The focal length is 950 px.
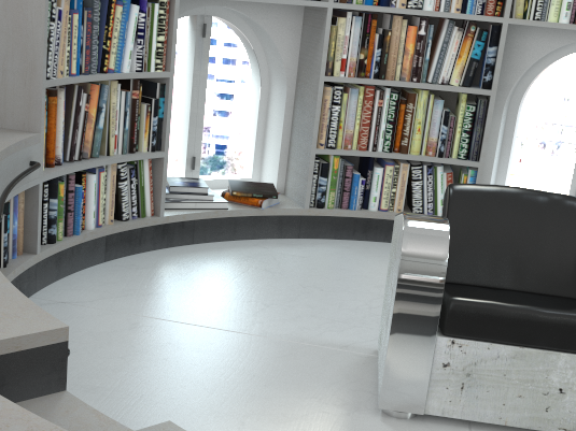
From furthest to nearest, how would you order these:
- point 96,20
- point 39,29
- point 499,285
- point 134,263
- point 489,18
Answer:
point 489,18 → point 134,263 → point 96,20 → point 39,29 → point 499,285

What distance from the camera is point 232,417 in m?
3.08

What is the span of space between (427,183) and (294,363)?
211 centimetres

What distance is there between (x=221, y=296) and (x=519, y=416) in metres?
1.54

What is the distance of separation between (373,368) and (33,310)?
161 cm

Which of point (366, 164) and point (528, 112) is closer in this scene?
point (366, 164)

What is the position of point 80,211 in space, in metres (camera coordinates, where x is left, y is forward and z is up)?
(0.95, 4.30, 0.02)

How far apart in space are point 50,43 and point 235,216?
1.61 m

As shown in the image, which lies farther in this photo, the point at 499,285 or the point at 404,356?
the point at 499,285

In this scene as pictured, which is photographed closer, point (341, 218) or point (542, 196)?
point (542, 196)

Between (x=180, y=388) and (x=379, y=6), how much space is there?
267 centimetres

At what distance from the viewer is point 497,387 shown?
3.15 metres

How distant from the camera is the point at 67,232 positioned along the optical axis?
14.0 ft

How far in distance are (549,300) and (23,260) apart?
2.06 meters

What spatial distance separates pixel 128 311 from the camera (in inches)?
155

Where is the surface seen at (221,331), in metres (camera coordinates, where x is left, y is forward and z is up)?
(0.27, 3.82, -0.47)

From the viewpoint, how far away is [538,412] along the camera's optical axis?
3161 millimetres

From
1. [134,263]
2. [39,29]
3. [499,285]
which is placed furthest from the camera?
[134,263]

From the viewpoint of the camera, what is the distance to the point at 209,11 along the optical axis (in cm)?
525

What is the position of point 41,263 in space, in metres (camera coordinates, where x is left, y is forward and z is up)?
(1.06, 4.03, -0.21)

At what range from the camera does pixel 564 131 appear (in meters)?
29.0

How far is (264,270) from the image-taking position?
4.70 meters

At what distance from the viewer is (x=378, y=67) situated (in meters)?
5.25
